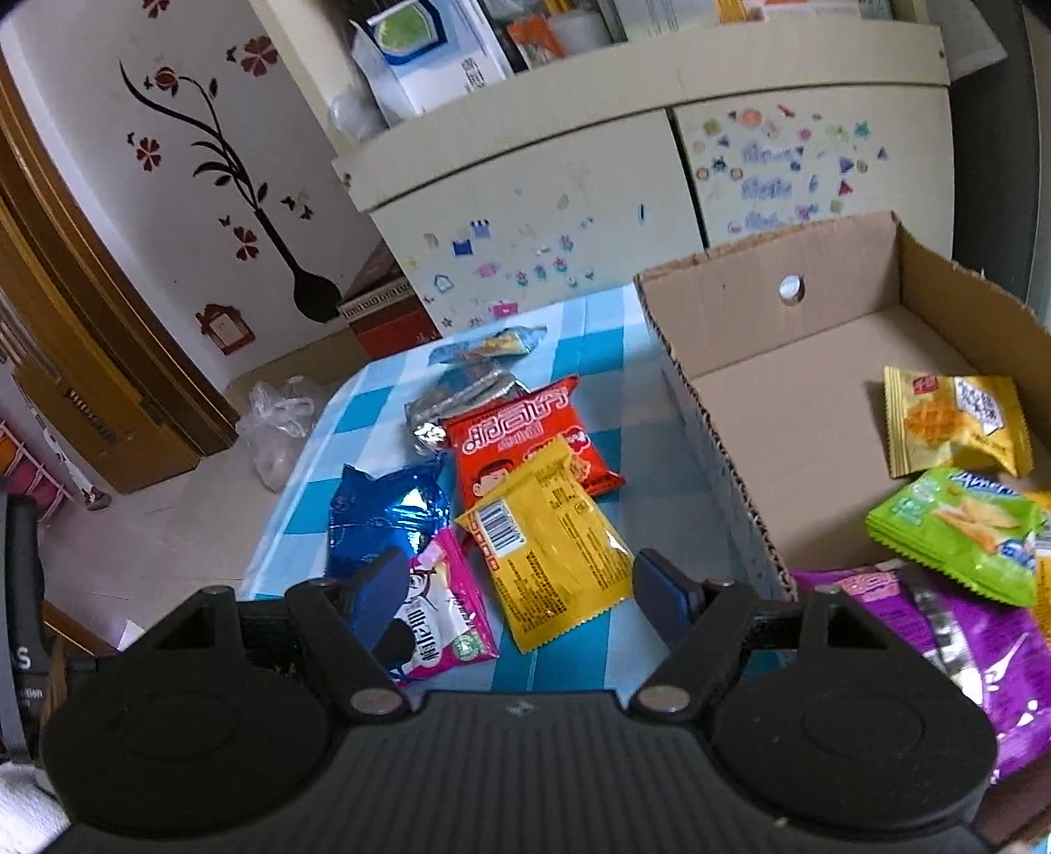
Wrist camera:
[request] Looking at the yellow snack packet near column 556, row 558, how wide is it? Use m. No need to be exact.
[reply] ~0.06 m
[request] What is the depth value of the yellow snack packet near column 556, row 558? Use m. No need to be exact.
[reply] ~0.22 m
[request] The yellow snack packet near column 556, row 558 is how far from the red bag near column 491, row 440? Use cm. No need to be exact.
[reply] ~9 cm
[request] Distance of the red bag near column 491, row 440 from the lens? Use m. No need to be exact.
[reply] ~0.29 m
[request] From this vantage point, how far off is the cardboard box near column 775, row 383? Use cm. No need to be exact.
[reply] ~25 cm
